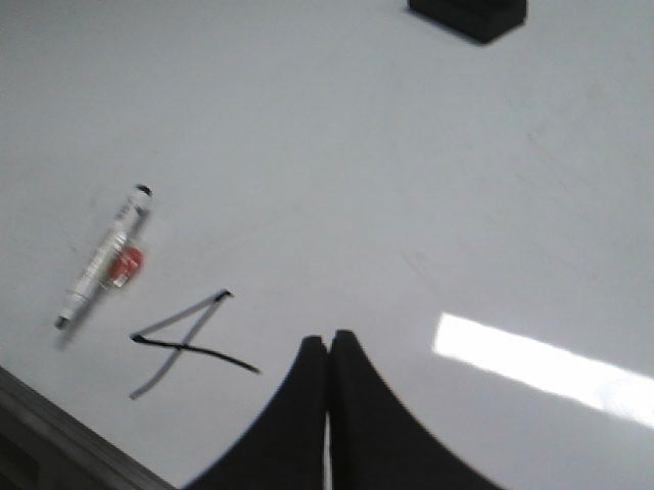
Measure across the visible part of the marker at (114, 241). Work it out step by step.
Physical size: about 12.2 cm
Edges: (60, 328), (148, 188)
Size in the image = sqrt((148 - 60)^2 + (328 - 188)^2) = 165 px
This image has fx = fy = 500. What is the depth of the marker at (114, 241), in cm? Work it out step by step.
Distance from the camera = focal length * physical size / size in the image = 500 * 12.2 / 165 = 37.0 cm
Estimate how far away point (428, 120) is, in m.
0.41
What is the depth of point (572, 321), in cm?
28.3
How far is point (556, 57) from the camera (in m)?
0.43
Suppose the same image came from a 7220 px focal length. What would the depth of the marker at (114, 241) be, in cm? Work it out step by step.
Distance from the camera = focal length * physical size / size in the image = 7220 * 12.2 / 165 = 533.8 cm
